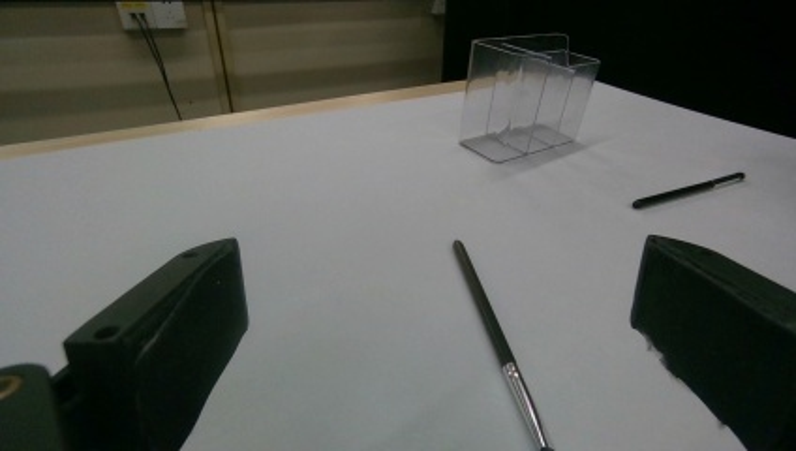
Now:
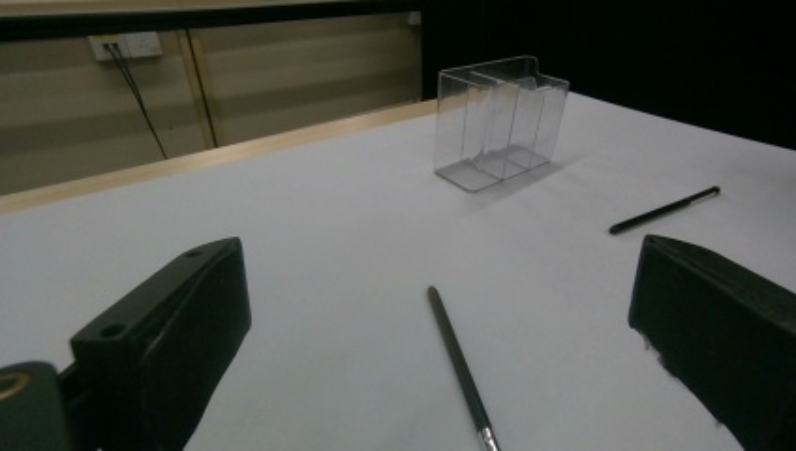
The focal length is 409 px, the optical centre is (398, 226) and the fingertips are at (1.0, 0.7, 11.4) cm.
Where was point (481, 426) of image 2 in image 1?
[505, 360]
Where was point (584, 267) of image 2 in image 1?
[607, 236]
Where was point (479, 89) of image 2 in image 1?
[509, 70]
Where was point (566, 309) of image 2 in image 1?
[588, 270]
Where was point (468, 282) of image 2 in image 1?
[493, 241]
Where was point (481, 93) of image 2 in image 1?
[510, 75]
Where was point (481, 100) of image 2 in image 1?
[509, 81]
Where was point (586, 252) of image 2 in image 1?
[609, 223]
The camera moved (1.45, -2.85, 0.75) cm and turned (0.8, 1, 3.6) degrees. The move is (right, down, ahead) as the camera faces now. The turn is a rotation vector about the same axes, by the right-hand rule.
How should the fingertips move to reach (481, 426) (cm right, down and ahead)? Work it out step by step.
In image 1: (505, 360)
Lens distortion: small
Corrected for the turn = (505, 360) rotated by (-0.8, -1, -3.6) degrees = (506, 359)
Parallax in y = 359 - 426 = -67 px
Pixels from centre = 359 - 226 = 133 px
Depth = (focal length * move down - pixels from centre * move ahead) / parallax = (409 * (-2.85) - 133 * 0.75) / (-67) = (-1165.65 - 99.75) / (-67) = -1265.4 / (-67) = 18.9 cm
Right of the camera = (x - centre x) * depth / focal length = (481 - 398) * 18.9 / 409 = 3.8 cm
Down from the camera = (y - centre y) * depth / focal length = (426 - 226) * 18.9 / 409 = 9.2 cm
From the fingertips = (right, down, depth) - fingertips = (3.8, 9.2, 18.9) - (1.0, 0.7, 11.4) = (2.8, 8.5, 7.5) cm
Would the fingertips close on that exact spot? no
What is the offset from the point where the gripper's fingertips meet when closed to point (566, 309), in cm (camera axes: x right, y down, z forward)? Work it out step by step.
In image 1: (588, 270)
Lens distortion: small
Corrected for the turn = (588, 270) rotated by (-0.8, -1, -3.6) degrees = (582, 264)
Parallax in y = 264 - 309 = -45 px
Pixels from centre = 264 - 226 = 38 px
Depth = (focal length * move down - pixels from centre * move ahead) / parallax = (409 * (-2.85) - 38 * 0.75) / (-45) = (-1165.65 - 28.5) / (-45) = -1194.15 / (-45) = 26.5 cm
Right of the camera = (x - centre x) * depth / focal length = (566 - 398) * 26.5 / 409 = 10.9 cm
Down from the camera = (y - centre y) * depth / focal length = (309 - 226) * 26.5 / 409 = 5.4 cm
From the fingertips = (right, down, depth) - fingertips = (10.9, 5.4, 26.5) - (1.0, 0.7, 11.4) = (9.9, 4.7, 15.1) cm
Would the fingertips close on that exact spot? no
